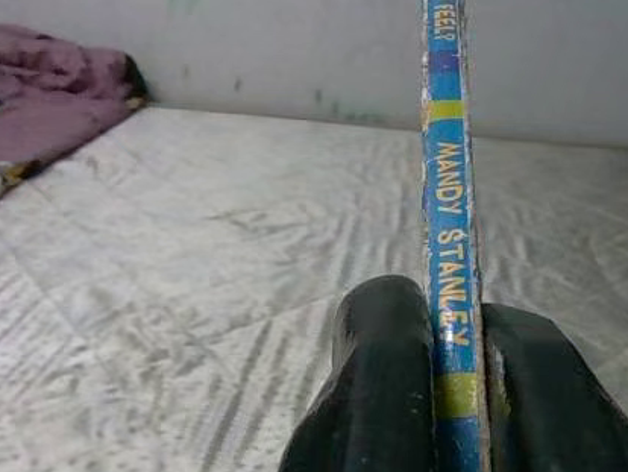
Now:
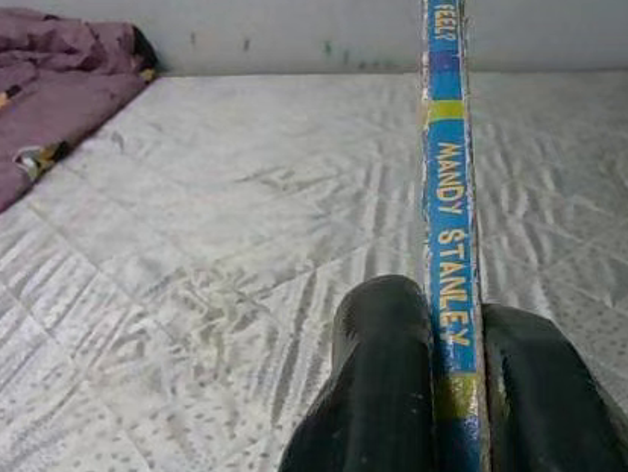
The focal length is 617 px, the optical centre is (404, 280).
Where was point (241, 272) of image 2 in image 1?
[195, 313]
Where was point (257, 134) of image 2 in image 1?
[234, 173]
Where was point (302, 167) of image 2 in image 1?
[275, 211]
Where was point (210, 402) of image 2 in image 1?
[136, 451]
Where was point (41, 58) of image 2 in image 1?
[29, 75]
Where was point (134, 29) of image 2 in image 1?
[126, 58]
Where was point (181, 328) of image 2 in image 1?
[121, 366]
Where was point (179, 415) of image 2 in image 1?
[101, 462]
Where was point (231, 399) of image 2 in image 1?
[159, 450]
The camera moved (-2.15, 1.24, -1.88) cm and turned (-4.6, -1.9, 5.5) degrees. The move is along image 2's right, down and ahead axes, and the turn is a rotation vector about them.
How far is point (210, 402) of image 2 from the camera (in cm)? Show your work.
Same point in image 1: (136, 451)
Lens distortion: small
Without the rotation = (136, 451) rotated by (4.6, 1.9, -5.5) degrees = (180, 420)
Parallax in x = 180 - 210 = -30 px
Pixels from centre = 180 - 404 = -224 px
Depth = (focal length * move right - pixels from centre * move ahead) / parallax = (617 * (-2.15) - (-224) * (-1.88)) / (-30) = (-1326.55 - 421.12) / (-30) = -1747.67 / (-30) = 58.3 cm
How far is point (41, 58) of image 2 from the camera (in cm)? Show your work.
Same point in image 1: (29, 75)
Lens distortion: small
Without the rotation = (29, 75) rotated by (4.6, 1.9, -5.5) degrees = (26, 60)
Parallax in x = 26 - 41 = -15 px
Pixels from centre = 26 - 404 = -378 px
Depth = (focal length * move right - pixels from centre * move ahead) / parallax = (617 * (-2.15) - (-378) * (-1.88)) / (-15) = (-1326.55 - 710.64) / (-15) = -2037.19 / (-15) = 135.8 cm
